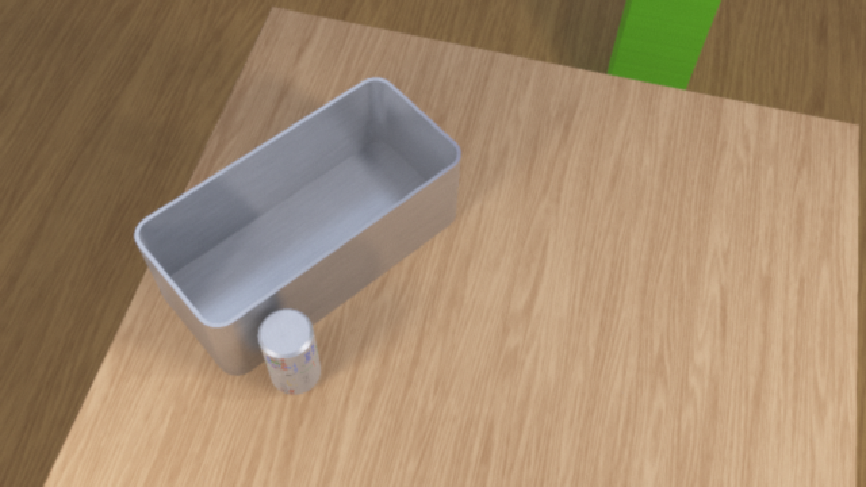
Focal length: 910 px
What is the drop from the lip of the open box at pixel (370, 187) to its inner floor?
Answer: about 14 cm
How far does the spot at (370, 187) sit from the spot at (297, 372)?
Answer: about 34 cm
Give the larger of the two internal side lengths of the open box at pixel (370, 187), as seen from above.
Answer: about 40 cm
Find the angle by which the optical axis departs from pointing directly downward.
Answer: about 31°
